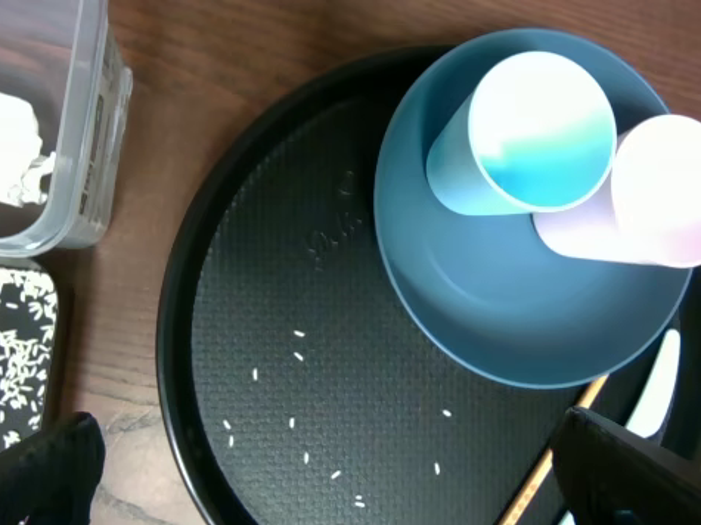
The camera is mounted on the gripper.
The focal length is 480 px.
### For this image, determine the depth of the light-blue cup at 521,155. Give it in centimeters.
Looks like 26.7 centimeters.

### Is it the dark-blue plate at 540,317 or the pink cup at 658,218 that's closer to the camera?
The pink cup, I think.

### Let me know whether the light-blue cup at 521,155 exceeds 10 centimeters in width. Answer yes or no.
No.

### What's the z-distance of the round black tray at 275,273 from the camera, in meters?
The depth is 0.284 meters.

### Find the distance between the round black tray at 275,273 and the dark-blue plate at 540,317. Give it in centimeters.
Close to 17.0 centimeters.

